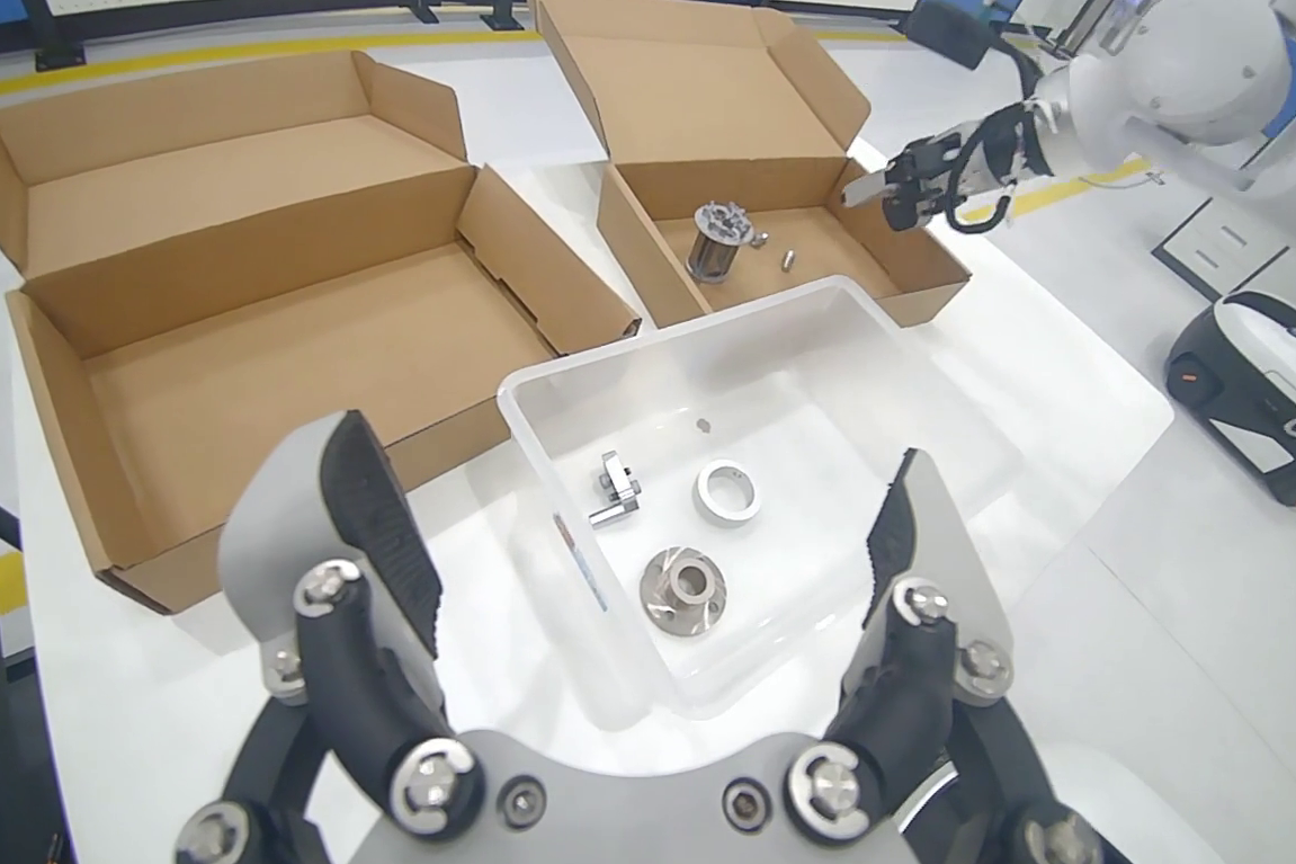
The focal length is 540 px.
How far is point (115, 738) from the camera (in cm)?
25.5
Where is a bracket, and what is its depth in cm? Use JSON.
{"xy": [616, 493], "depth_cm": 36.9}
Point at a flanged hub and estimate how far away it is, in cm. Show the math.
Location: (687, 589)
Opposite edges: (643, 572), (722, 612)
Apparent size = √((722 − 643)² + (612 − 572)²) = 89 px
Physical size ≈ 5.8 cm
Depth = focal length × physical size / apparent size = 540 × 5.8 / 89 = 35.2 cm
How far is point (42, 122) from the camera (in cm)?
38.6
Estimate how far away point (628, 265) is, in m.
0.502
